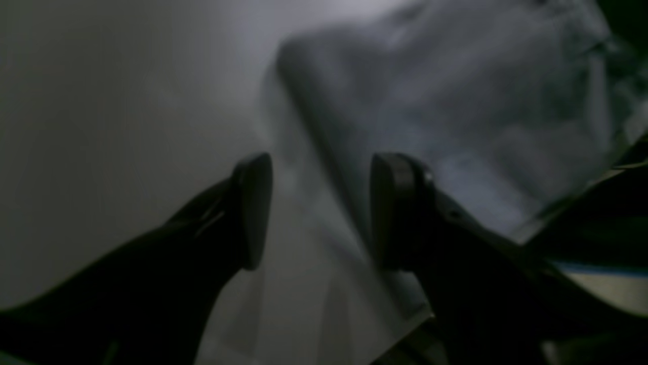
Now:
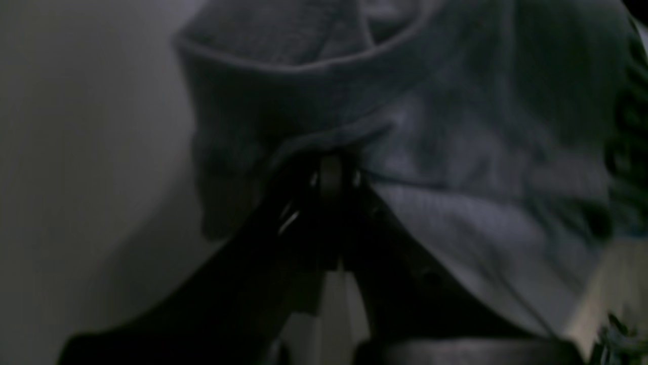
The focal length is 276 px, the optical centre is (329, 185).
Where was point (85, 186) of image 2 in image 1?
[94, 152]
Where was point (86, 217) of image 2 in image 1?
[92, 167]
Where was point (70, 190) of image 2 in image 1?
[86, 153]
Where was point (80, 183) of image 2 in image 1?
[92, 150]
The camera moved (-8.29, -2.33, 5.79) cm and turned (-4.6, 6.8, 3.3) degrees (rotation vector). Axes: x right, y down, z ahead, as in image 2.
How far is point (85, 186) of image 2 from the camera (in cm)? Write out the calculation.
In image 1: (94, 152)
Lens distortion: small
Without the rotation = (94, 152) rotated by (4.6, -6.8, -3.3) degrees = (25, 140)
Parallax in x = 25 - 85 = -60 px
Pixels from centre = 25 - 329 = -304 px
Depth = (focal length * move right - pixels from centre * move ahead) / parallax = (276 * (-8.29) - (-304) * 5.79) / (-60) = (-2288.04 - (-1760.16)) / (-60) = -527.88 / (-60) = 8.8 cm
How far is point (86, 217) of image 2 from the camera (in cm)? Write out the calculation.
In image 1: (92, 167)
Lens distortion: small
Without the rotation = (92, 167) rotated by (4.6, -6.8, -3.3) degrees = (25, 158)
Parallax in x = 25 - 86 = -61 px
Pixels from centre = 25 - 329 = -304 px
Depth = (focal length * move right - pixels from centre * move ahead) / parallax = (276 * (-8.29) - (-304) * 5.79) / (-61) = (-2288.04 - (-1760.16)) / (-61) = -527.88 / (-61) = 8.7 cm
